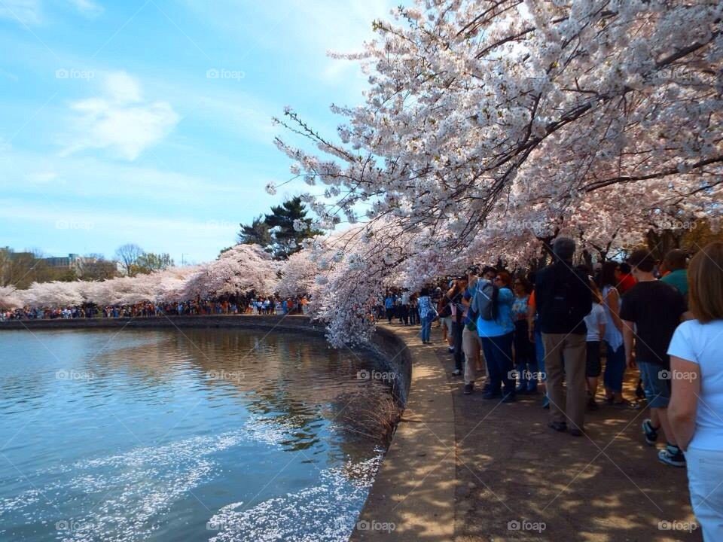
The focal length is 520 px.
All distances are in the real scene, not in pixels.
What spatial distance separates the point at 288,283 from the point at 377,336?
1917cm

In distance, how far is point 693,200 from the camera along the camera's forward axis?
24.9 ft

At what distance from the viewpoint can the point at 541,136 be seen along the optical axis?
4.18 meters

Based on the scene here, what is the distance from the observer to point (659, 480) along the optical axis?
3.52 m

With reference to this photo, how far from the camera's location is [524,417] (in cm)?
530

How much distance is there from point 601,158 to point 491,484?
9.15 ft

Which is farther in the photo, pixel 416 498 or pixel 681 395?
pixel 416 498

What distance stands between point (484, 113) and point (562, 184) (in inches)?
65.0

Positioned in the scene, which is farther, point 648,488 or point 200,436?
point 200,436

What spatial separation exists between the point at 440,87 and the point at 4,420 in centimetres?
1095

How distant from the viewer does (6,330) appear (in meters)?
46.5

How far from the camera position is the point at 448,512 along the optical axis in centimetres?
314

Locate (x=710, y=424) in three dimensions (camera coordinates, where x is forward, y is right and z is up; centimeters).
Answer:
(190, 126, -55)

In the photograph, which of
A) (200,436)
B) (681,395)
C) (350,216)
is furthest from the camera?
(200,436)

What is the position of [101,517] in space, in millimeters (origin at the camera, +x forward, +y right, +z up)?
(5773, -2864, -2714)

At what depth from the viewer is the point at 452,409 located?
569 cm

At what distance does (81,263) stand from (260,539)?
82.1 metres

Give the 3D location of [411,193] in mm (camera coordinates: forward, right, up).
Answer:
(4812, 459, 708)

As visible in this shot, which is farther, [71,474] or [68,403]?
[68,403]

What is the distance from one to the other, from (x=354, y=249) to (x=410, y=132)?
2.44 meters

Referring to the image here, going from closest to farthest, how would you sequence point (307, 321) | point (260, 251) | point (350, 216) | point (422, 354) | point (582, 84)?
point (582, 84), point (350, 216), point (422, 354), point (307, 321), point (260, 251)

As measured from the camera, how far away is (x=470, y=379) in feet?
21.6

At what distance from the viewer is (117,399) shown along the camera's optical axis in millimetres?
12141
